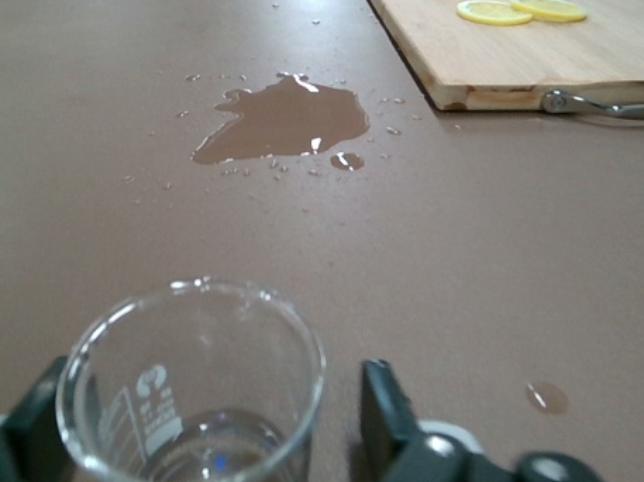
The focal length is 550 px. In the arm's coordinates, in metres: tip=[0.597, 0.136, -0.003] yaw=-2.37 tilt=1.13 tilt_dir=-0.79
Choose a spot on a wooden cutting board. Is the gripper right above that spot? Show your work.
Wooden cutting board: pixel (640, 50)
Where the gripper would land: (227, 377)
Gap right in the image ≈ 0.268 m
Gap up in the image ≈ 0.241 m
Image right, in the arm's axes = (cos(yaw), sin(yaw)) = (cos(-2.37), sin(-2.37)) = (-0.717, -0.697)
Image up, in the arm's axes = (-sin(yaw), cos(yaw)) = (0.697, -0.717)
Move = gap right * image right + gap up * image up = 0.268 * (-0.717, -0.697) + 0.241 * (0.697, -0.717) = (-0.024, -0.360) m
New position = tip + move = (0.597, 0.136) + (-0.024, -0.360) = (0.573, -0.224) m
Distance to move = sqrt((-0.024)^2 + (-0.360)^2) = 0.361 m
Lined up (within 0.02 m)? 0.361 >= 0.02, so no
